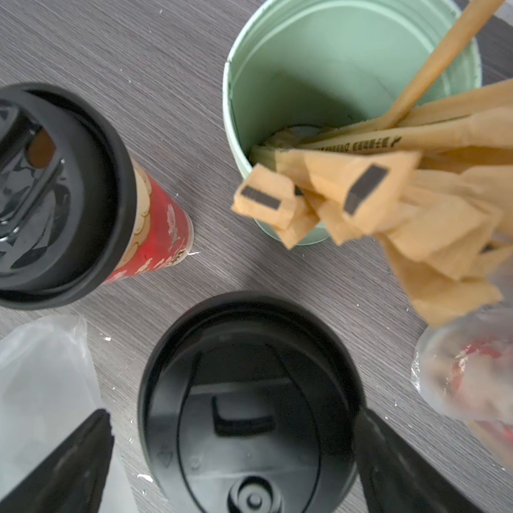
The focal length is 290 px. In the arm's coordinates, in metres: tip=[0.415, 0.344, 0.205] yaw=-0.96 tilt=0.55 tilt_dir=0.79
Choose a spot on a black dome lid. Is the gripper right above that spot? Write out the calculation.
Black dome lid: at (249, 400)
Going straight down, the gripper lands at: (240, 419)
Error right in the picture ≈ 0.003 m
Error up in the picture ≈ 0.005 m
Picture right, in the arm's axes = (cos(yaw), sin(yaw)) = (cos(-0.96), sin(-0.96)) = (0.574, -0.819)
Picture up, in the arm's axes = (-sin(yaw), cos(yaw)) = (0.819, 0.574)
Move = error right × picture right + error up × picture up = 0.003 × (0.574, -0.819) + 0.005 × (0.819, 0.574) = (0.006, 0.000) m
New position = tip + move = (0.415, 0.344) + (0.006, 0.000) = (0.421, 0.344) m
Distance to move = √(0.006² + 0.000²) = 0.006 m
Lined up (within 0.02 m)? 0.006 < 0.02, so yes
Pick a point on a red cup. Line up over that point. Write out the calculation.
Red cup: at (153, 231)
Going straight down, the gripper lands at: (240, 419)
Error right in the picture ≈ -0.054 m
Error up in the picture ≈ 0.068 m
Picture right, in the arm's axes = (cos(yaw), sin(yaw)) = (cos(-0.96), sin(-0.96)) = (0.574, -0.819)
Picture up, in the arm's axes = (-sin(yaw), cos(yaw)) = (0.819, 0.574)
Move = error right × picture right + error up × picture up = -0.054 × (0.574, -0.819) + 0.068 × (0.819, 0.574) = (0.025, 0.083) m
New position = tip + move = (0.415, 0.344) + (0.025, 0.083) = (0.440, 0.427) m
Distance to move = √(0.025² + 0.083²) = 0.087 m
Lined up to begin with (within 0.02 m)? 0.087 ≥ 0.02, so no
